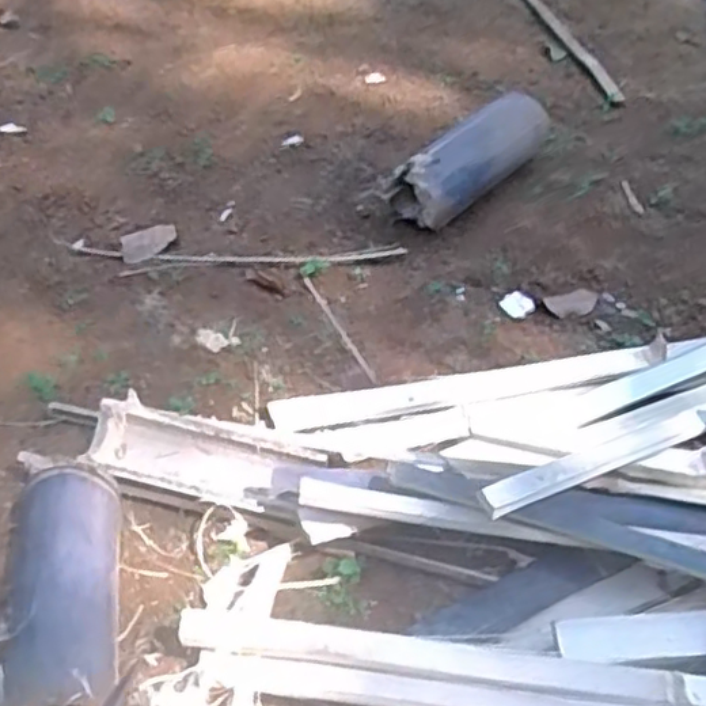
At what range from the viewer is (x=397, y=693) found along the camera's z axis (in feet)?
2.22

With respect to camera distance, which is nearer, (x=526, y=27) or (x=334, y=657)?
(x=334, y=657)

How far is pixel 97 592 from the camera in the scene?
69.0cm

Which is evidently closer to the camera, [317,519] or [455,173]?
[317,519]

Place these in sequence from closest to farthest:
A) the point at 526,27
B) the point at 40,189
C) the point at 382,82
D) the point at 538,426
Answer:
the point at 538,426 < the point at 40,189 < the point at 382,82 < the point at 526,27

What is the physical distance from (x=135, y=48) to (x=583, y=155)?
33.28 inches

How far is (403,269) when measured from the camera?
46.88 inches

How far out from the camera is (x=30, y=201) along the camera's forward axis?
1.19m

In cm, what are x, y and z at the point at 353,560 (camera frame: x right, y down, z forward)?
(0.1, 20.6, 81.8)

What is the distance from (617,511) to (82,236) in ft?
2.54

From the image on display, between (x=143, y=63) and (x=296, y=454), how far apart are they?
3.272ft

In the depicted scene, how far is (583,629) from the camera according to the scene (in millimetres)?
732

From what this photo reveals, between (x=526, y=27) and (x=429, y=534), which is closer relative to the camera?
(x=429, y=534)

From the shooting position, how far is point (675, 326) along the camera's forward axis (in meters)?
1.20

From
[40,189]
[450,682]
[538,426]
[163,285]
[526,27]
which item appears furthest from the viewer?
[526,27]

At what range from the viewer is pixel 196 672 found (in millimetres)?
684

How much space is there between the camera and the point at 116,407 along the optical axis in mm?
861

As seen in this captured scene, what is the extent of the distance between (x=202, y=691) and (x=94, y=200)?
0.78m

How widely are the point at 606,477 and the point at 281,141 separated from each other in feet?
2.70

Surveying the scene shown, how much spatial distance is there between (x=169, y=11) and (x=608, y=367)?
3.913 feet

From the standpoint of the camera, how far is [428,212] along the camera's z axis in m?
1.19

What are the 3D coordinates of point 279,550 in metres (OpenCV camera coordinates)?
(-0.072, 0.192, 0.796)

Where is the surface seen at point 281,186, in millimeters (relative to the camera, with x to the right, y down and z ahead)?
(-112, -257, 1312)
